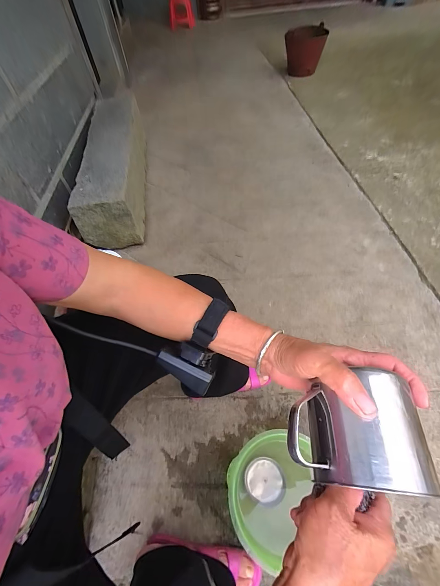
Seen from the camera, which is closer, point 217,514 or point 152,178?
point 217,514

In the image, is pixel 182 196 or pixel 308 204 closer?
pixel 308 204

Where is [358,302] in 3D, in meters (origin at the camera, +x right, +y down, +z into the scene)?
(0.480, 0.032, 0.889)

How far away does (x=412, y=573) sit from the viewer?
1.886 feet

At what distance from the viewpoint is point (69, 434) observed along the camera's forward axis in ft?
1.263

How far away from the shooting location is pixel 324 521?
20.7cm

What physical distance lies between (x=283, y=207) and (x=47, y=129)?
1037 mm

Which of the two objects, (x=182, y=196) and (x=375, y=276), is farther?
(x=182, y=196)

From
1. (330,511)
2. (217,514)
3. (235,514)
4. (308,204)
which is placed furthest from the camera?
(308,204)

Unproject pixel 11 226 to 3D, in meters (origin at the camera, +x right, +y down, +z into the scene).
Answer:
(-0.163, -0.052, 0.200)

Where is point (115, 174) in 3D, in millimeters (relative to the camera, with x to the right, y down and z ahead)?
(-422, -479, 1037)

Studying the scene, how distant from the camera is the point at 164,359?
292mm

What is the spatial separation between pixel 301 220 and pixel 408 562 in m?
1.087

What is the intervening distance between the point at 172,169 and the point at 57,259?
1416 mm

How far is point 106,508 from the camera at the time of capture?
609 mm

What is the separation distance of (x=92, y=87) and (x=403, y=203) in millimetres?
1717

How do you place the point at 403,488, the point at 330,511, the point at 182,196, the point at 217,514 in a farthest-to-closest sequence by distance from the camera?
the point at 182,196 → the point at 217,514 → the point at 330,511 → the point at 403,488

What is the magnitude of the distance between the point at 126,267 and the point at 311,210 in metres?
1.070

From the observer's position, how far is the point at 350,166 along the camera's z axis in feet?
4.611

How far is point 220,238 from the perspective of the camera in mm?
1097

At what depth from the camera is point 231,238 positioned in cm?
109.4

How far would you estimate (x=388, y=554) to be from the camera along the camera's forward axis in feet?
0.653

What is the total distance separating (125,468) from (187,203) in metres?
1.113
